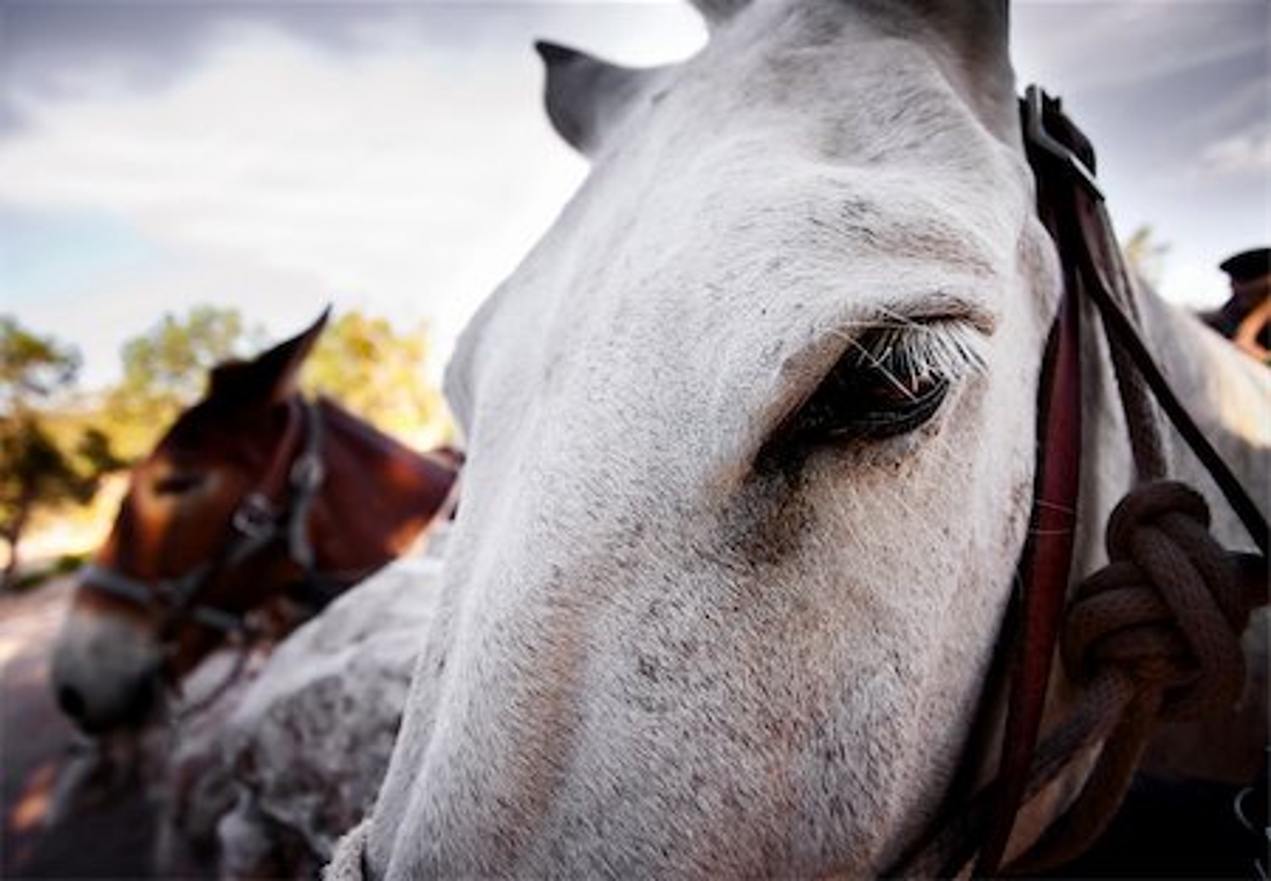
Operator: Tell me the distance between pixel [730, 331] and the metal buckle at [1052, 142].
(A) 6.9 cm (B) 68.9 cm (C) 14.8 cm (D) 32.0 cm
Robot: C
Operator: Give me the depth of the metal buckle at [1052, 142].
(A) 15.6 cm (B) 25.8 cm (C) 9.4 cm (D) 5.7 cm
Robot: B
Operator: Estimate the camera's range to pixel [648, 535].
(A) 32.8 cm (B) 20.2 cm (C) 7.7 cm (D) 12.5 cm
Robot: B
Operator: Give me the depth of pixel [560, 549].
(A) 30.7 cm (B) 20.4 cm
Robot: B
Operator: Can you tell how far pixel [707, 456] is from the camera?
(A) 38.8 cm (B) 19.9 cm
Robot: B
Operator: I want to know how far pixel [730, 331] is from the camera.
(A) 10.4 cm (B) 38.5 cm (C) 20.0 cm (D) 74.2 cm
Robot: C
